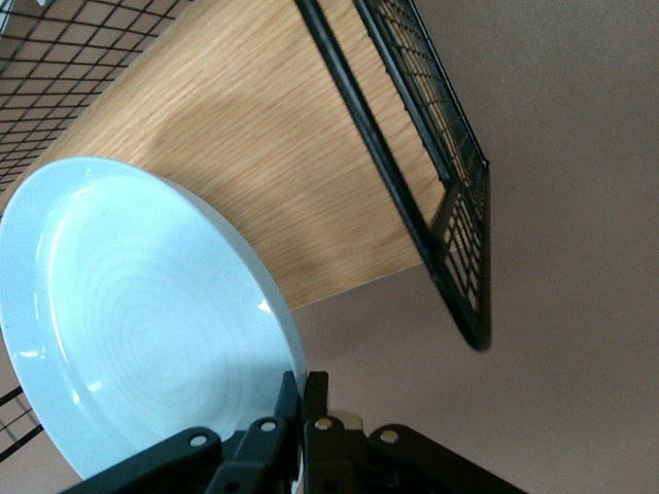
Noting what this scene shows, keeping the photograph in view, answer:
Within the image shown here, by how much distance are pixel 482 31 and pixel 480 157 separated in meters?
0.087

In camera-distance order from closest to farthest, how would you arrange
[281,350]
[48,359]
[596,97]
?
1. [281,350]
2. [48,359]
3. [596,97]

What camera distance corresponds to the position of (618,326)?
313 millimetres

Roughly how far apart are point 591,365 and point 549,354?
3.3 cm

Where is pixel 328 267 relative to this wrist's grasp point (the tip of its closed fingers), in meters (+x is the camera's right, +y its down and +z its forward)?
(0.009, -0.050, 0.041)

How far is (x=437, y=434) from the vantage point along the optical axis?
0.410m

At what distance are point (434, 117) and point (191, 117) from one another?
12.1 centimetres

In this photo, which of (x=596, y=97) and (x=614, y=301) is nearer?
(x=596, y=97)

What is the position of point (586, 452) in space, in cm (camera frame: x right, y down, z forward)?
(23.3, 18.6, 36.1)

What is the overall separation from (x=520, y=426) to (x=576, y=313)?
0.131 metres

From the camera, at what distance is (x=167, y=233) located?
172 mm

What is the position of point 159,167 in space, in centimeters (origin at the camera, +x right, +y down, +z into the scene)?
(-9.6, -4.5, 22.0)

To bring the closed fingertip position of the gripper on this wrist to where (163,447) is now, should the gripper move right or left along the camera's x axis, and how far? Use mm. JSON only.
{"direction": "left", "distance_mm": 35}

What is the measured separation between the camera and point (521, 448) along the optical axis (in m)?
0.384

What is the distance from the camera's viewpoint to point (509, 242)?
320mm

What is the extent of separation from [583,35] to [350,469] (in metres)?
0.299

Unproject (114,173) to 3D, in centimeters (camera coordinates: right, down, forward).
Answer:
(-9.1, -3.2, 16.6)

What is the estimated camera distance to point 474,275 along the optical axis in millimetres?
140

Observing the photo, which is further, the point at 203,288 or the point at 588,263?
the point at 588,263

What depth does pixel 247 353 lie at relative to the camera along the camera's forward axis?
17.5cm

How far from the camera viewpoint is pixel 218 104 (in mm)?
193

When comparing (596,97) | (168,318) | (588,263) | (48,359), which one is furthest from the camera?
(588,263)

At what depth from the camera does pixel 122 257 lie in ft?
0.622

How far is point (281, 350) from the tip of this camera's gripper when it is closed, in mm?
20

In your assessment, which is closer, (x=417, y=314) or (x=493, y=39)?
(x=493, y=39)

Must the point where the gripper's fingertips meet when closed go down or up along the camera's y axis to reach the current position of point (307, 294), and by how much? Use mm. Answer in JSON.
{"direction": "up", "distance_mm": 35}

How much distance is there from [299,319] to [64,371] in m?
0.230
